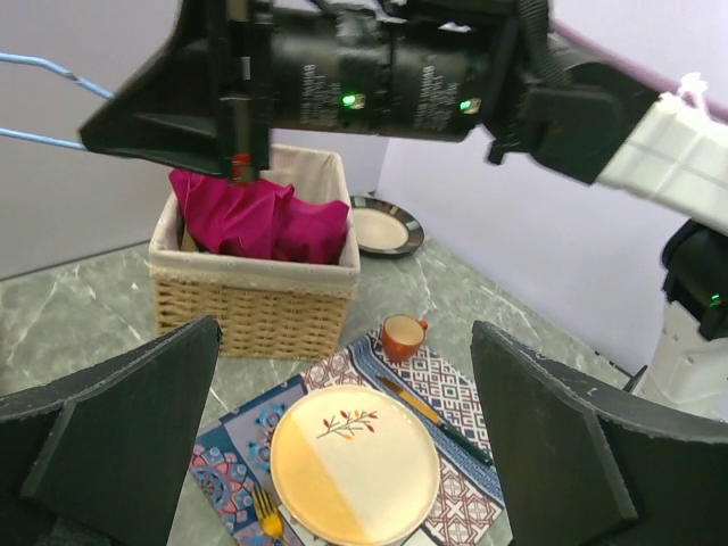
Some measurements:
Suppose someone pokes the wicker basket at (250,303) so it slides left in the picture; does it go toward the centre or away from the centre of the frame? Away from the centre
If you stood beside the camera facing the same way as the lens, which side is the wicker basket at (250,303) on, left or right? Left
